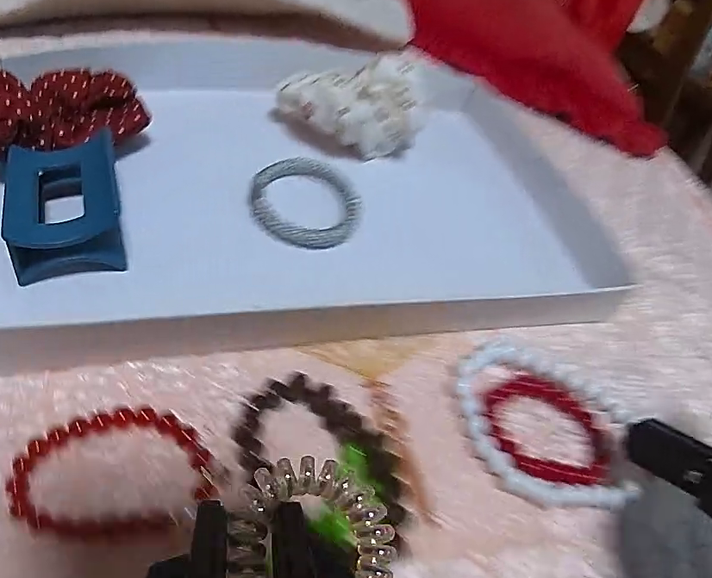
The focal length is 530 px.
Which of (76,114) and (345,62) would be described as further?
(345,62)

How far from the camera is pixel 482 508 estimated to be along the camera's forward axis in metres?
0.190

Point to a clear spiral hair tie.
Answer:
(339, 499)

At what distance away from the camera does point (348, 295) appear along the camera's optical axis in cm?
23.3

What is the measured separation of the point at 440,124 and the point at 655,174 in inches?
12.77

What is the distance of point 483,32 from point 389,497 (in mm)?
471

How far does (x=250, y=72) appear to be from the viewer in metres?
0.324

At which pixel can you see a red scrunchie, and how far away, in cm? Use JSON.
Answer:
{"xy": [59, 102], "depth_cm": 23.5}

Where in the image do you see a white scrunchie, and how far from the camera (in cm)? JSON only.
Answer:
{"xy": [356, 98], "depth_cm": 28.6}

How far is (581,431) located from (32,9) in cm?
43.7

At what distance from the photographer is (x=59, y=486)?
140 millimetres

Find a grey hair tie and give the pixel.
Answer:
(304, 206)

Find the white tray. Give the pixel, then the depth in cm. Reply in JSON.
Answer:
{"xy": [252, 339], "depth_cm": 19.4}

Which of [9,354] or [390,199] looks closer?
[9,354]

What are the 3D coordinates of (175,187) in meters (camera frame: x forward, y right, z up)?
(0.244, -0.084, 0.051)

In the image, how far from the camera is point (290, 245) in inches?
9.50

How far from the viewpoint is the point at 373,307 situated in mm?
198

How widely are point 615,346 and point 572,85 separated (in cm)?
33.3

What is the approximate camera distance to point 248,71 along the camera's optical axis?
0.322m

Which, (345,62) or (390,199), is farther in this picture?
(345,62)

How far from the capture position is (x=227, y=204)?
0.808 ft

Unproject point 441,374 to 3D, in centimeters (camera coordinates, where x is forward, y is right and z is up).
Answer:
(22.5, 3.7, -3.5)
